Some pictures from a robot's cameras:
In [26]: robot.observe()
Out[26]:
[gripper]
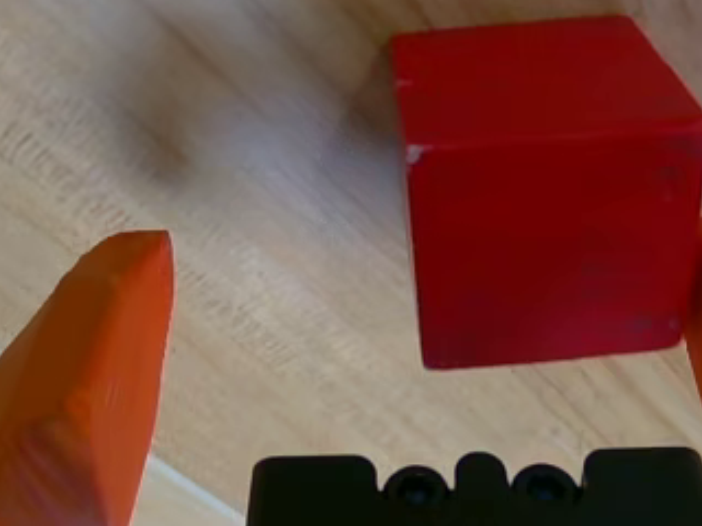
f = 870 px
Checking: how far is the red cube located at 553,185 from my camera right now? ~10.7 cm
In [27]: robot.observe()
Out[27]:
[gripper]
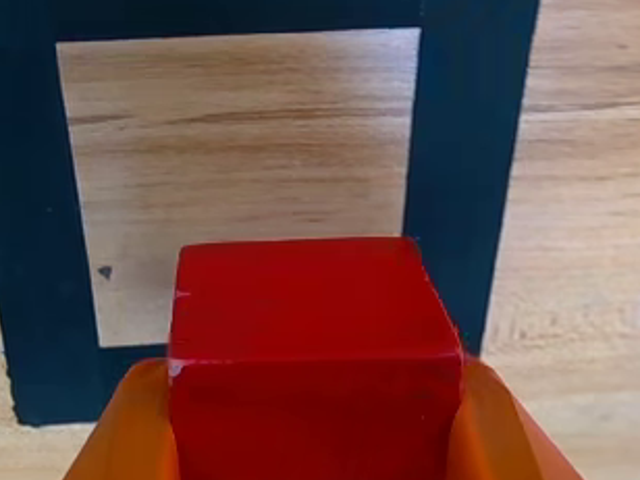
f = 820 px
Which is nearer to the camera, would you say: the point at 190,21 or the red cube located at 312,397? the red cube located at 312,397
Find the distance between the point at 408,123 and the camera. ~15.4 cm
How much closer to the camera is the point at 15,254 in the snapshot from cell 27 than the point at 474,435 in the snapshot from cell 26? 4.5 cm
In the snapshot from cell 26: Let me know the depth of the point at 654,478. ~7.7 cm
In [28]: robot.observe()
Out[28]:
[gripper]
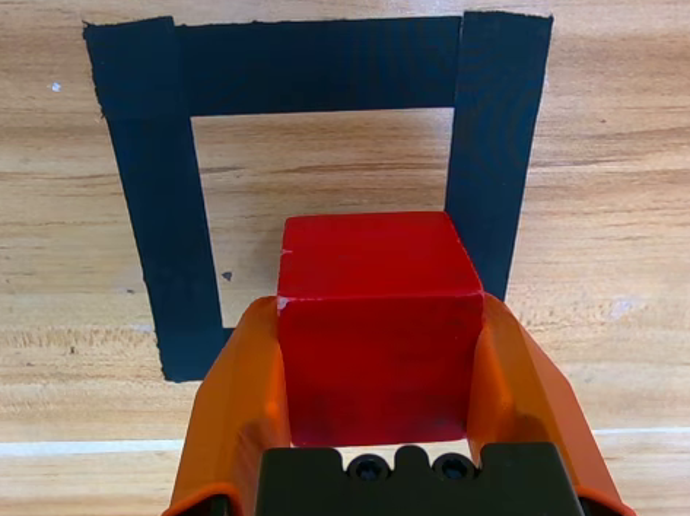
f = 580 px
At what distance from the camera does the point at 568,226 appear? ~15.3 cm
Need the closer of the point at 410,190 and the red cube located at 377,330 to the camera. the red cube located at 377,330
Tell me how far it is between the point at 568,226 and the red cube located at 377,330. ~7.2 cm
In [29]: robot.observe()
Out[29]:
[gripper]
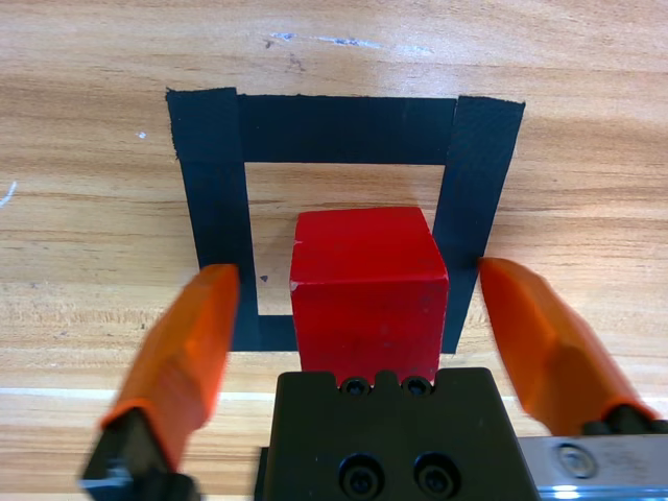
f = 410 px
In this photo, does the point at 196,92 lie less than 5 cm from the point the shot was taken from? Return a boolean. false
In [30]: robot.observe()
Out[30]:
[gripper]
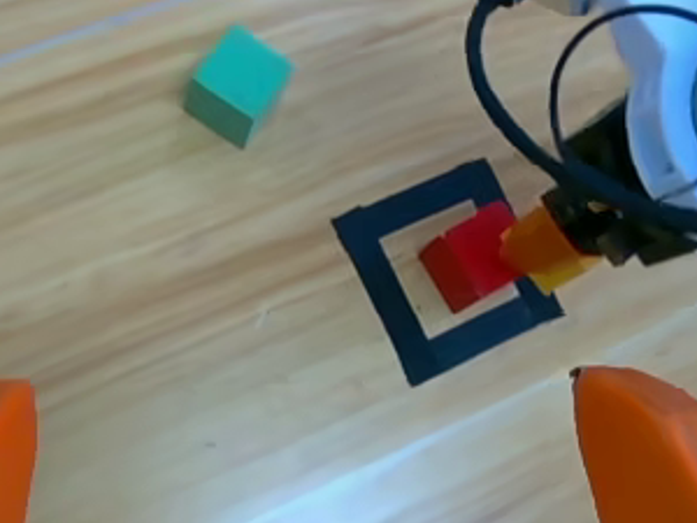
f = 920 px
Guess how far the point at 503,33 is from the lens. ~57.7 cm
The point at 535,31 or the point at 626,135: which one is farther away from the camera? the point at 535,31
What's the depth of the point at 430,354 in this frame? ~50.7 cm
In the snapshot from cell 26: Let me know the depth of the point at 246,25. ~14.2 cm
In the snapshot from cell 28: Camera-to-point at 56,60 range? ~12.9 cm
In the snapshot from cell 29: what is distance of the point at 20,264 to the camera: ~14.7 cm
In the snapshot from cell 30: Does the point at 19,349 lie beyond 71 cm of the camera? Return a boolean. false
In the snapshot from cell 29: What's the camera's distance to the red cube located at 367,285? ~10.1 cm
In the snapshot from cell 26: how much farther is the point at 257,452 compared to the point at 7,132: ~5.0 cm
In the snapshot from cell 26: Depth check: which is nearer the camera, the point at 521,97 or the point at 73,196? the point at 521,97
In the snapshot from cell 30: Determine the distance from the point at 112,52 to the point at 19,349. ~17.6 cm
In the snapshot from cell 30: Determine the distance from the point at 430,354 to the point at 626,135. ~18.0 cm
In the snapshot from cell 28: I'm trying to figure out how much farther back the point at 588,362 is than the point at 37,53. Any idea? ~5.0 cm
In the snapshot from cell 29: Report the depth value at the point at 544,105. ~11.8 cm
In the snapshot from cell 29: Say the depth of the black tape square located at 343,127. ~12.1 cm
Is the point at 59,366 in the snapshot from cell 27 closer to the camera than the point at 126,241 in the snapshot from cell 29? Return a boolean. false
